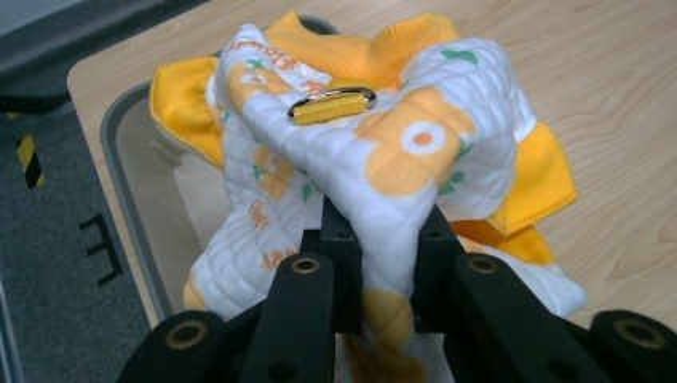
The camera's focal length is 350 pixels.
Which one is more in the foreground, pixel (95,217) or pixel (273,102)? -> pixel (273,102)
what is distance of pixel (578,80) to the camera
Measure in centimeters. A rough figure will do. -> 35
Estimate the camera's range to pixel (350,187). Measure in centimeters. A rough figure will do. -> 8
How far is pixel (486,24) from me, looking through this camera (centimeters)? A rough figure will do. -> 38
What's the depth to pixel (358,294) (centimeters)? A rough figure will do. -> 8
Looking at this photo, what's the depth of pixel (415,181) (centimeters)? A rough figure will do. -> 8
